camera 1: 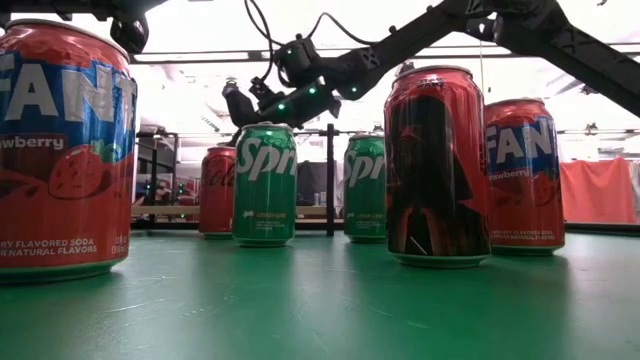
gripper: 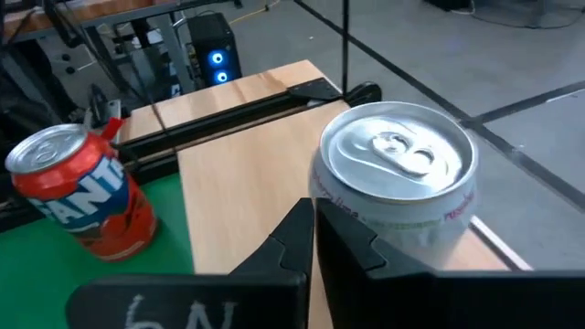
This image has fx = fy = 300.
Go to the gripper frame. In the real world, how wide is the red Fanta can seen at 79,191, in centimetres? From the image, the width of the red Fanta can seen at 79,191 is estimated at 6 centimetres.
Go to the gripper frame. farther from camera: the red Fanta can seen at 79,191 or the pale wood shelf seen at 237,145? Measured from the camera, the farther of the red Fanta can seen at 79,191 and the pale wood shelf seen at 237,145 is the pale wood shelf.
